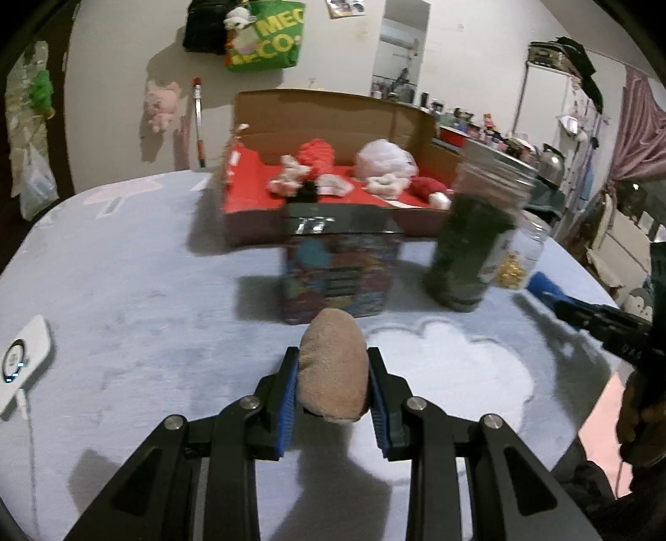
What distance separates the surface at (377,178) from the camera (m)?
Approximately 0.361 m.
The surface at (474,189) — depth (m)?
Approximately 0.147 m.
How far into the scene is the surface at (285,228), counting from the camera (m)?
Approximately 0.132 m.
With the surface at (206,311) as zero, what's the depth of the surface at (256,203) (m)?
Approximately 0.096 m.
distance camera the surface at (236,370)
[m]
Approximately 0.128 m.
